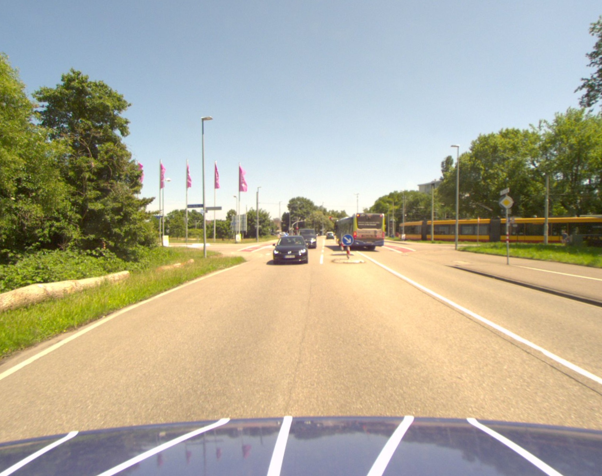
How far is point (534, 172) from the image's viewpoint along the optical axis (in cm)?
5944

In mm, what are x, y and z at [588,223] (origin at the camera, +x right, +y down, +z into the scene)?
(31952, -1575, 41188)

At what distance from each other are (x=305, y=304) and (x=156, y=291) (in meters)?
4.31

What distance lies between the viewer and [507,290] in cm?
1077

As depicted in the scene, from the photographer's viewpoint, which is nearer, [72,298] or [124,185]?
[72,298]

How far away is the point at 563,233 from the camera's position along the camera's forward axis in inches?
1671

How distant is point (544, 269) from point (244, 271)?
12276mm

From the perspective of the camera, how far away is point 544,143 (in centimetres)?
5410

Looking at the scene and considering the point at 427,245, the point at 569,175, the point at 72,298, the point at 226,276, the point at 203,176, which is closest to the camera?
the point at 72,298

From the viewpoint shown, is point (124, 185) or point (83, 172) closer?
point (83, 172)

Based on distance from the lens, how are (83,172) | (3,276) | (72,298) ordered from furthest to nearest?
(83,172)
(3,276)
(72,298)

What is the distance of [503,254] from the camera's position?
21367 mm

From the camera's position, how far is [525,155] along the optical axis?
61369mm

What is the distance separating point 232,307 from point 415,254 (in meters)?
21.0

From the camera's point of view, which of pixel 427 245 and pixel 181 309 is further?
pixel 427 245

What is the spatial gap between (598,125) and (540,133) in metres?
8.33

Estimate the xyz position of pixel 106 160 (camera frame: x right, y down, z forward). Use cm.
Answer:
(-880, -345, 1583)

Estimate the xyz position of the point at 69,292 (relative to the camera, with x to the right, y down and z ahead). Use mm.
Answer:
(-5760, 1352, 8652)

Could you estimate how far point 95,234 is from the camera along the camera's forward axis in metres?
16.1

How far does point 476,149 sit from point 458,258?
4785cm

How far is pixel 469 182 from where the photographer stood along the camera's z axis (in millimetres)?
62431

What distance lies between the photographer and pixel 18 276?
9512mm

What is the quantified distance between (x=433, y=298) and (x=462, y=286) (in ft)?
10.2
